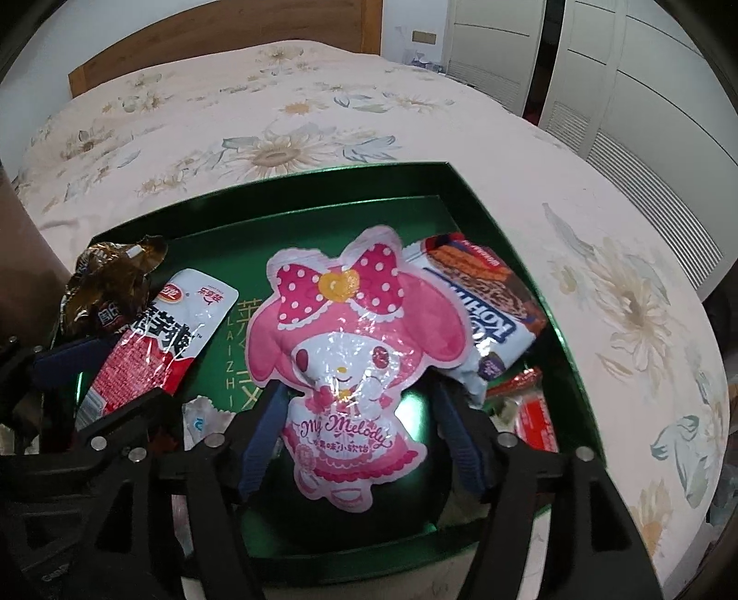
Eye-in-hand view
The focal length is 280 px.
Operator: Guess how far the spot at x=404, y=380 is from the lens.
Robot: around 4.2 inches
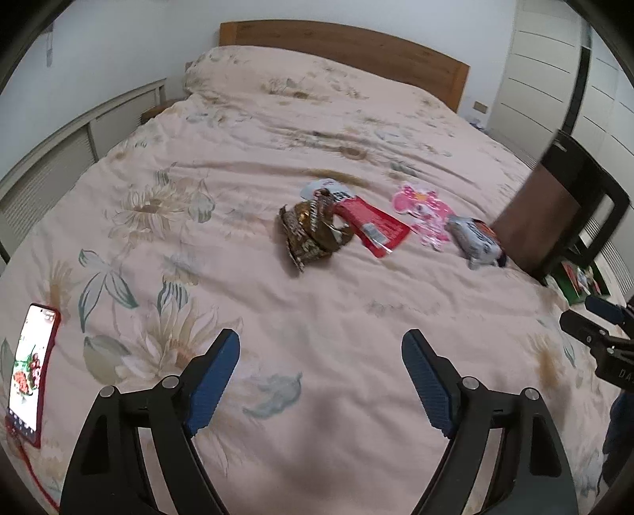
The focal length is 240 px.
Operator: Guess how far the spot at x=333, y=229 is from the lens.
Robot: around 8.3 inches
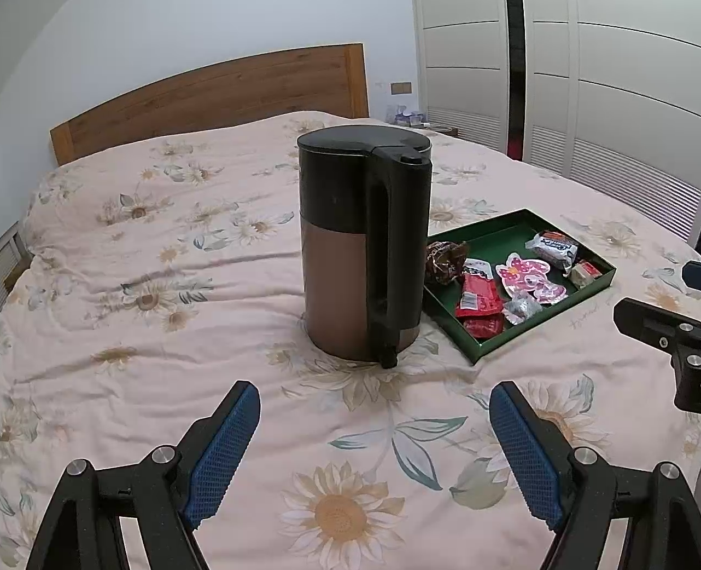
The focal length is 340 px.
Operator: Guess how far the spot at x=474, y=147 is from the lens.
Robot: around 40.8 inches
